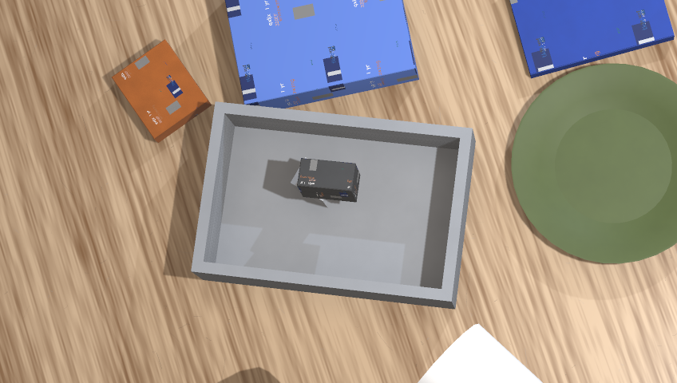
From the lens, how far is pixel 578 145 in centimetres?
230.1

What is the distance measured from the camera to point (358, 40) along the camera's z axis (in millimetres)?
2299

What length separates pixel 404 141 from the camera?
7.583 ft

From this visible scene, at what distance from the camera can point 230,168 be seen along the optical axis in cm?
234.6

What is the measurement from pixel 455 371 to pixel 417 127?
0.572 metres

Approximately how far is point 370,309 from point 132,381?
29.2 centimetres

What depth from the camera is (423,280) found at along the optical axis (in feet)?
7.530

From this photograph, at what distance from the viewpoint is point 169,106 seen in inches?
92.26

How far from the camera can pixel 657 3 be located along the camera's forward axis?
2.304 meters

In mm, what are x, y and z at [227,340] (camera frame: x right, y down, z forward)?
(-130, 174, 2313)

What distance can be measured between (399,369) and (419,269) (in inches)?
4.65

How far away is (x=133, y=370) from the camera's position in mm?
2319

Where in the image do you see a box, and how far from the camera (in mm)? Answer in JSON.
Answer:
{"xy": [161, 91], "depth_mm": 2348}

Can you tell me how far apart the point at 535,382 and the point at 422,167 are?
0.610 m

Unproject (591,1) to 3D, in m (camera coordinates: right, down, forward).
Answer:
(0.297, -0.222, 2.314)
